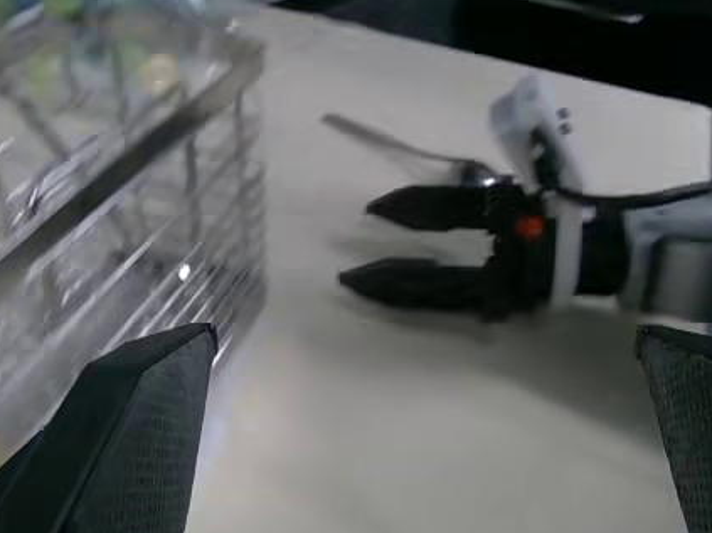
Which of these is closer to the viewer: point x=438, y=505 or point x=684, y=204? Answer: That would be point x=438, y=505.
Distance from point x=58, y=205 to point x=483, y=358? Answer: 22.2 cm
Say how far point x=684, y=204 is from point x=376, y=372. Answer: My estimate is 17.1 cm.
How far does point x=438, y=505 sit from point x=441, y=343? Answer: 9.4 cm or so.
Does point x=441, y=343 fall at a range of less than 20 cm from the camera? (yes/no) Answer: No
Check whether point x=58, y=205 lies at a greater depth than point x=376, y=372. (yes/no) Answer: No
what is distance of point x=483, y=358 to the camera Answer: The camera is 32.5 cm from point x=483, y=358.
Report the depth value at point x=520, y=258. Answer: Looks like 33.2 cm.
